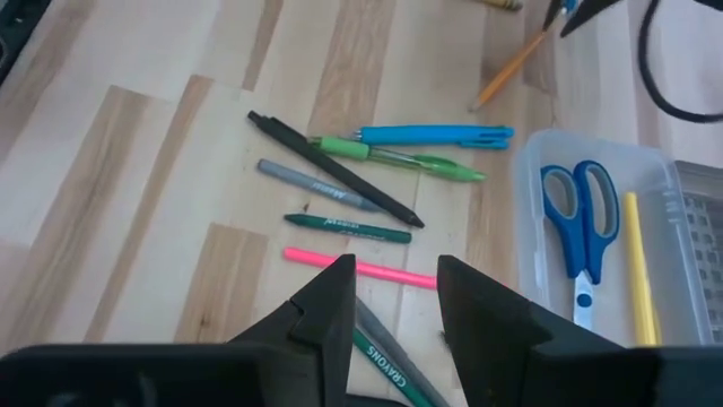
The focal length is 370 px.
Operator: Please report the distance between the lens and the yellow pencil at x=638, y=271. [m] Round it.
Robot: around 0.29 m
Operator: Please report the distance between the lens and the point at x=608, y=31. [m] Round it.
Robot: around 0.39 m
Operator: Please report the distance between the lens and the point at x=278, y=80. [m] Round it.
Robot: around 0.27 m
Operator: Please report the distance between the lens and the point at x=123, y=278. [m] Round it.
Robot: around 0.21 m
Operator: Please report the distance between the lens and the point at x=333, y=27. [m] Round it.
Robot: around 0.30 m
Operator: Please report the distance between the lens and the point at x=646, y=251. [m] Round it.
Robot: around 0.30 m
Operator: How much distance separates the camera from the point at x=597, y=267 (m)? Round it.
Robot: around 0.28 m
